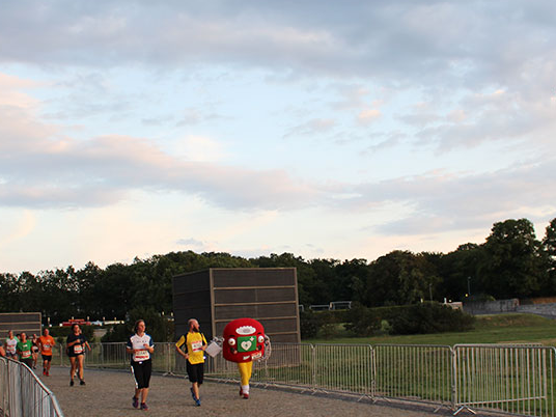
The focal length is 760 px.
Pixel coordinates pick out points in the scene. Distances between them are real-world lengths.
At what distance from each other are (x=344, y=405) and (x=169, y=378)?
11.1 meters

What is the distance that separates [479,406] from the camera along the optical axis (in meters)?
13.4

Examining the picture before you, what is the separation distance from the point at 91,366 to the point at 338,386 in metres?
20.1

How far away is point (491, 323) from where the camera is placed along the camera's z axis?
60.6 meters

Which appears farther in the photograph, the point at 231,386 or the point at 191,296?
the point at 191,296

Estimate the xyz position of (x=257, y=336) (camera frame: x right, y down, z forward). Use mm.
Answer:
(-455, 2880, 16958)

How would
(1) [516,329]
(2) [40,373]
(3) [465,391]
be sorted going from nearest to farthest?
(3) [465,391] → (2) [40,373] → (1) [516,329]

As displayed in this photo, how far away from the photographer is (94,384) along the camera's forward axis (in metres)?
22.5

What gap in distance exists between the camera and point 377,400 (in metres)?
15.3

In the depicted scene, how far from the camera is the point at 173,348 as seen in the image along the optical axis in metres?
26.0

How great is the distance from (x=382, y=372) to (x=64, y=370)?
71.0 ft

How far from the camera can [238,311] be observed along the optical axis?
2731 cm

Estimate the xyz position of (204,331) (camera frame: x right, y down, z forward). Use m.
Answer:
(-2.61, 4.38, 26.93)

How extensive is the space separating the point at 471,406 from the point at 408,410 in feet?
3.75

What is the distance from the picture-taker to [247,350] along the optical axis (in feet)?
55.1

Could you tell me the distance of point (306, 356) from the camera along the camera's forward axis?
19141 mm

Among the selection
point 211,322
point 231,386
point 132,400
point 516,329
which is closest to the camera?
point 132,400

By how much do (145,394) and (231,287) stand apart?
12.4 meters

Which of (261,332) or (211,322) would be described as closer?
(261,332)

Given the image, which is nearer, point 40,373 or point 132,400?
point 132,400

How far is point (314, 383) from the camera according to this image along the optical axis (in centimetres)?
1813

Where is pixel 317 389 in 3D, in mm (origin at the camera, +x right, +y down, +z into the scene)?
(953, 4323, 17953)

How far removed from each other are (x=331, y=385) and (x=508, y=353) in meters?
5.85
